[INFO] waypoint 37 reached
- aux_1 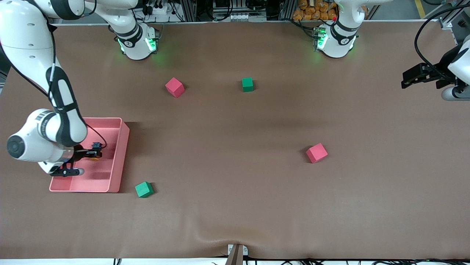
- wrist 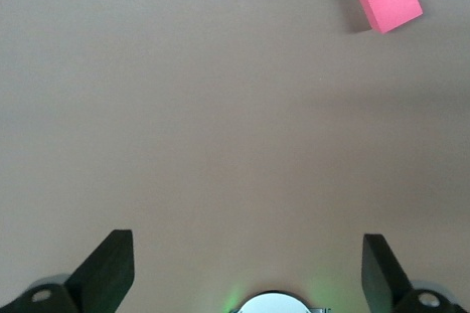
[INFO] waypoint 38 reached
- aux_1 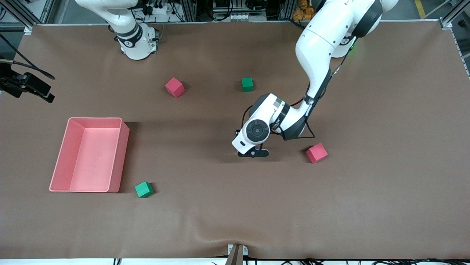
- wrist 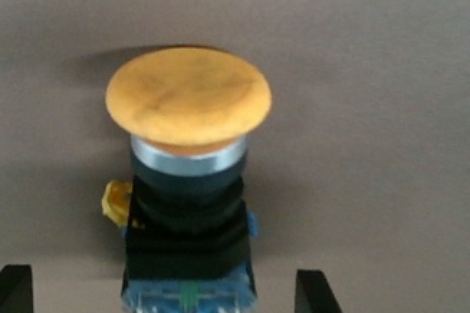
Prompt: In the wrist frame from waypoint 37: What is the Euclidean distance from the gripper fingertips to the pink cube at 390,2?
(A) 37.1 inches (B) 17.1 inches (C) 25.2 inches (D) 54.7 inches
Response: (B) 17.1 inches

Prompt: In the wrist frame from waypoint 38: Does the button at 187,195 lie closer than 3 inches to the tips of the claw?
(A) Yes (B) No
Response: (A) Yes

